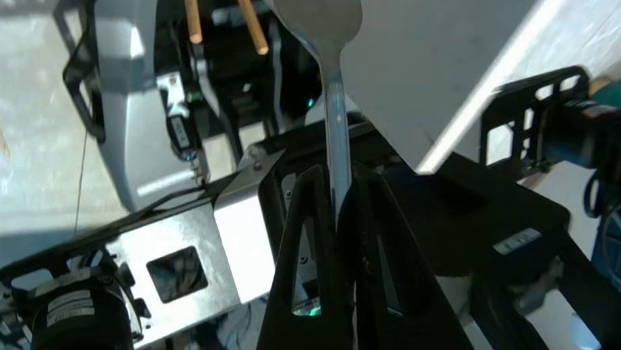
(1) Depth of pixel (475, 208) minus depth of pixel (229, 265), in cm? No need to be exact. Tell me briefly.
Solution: About -9 centimeters.
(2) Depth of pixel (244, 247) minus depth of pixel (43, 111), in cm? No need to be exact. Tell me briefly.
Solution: About -44 centimeters.
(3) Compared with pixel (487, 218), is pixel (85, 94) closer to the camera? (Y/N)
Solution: N.
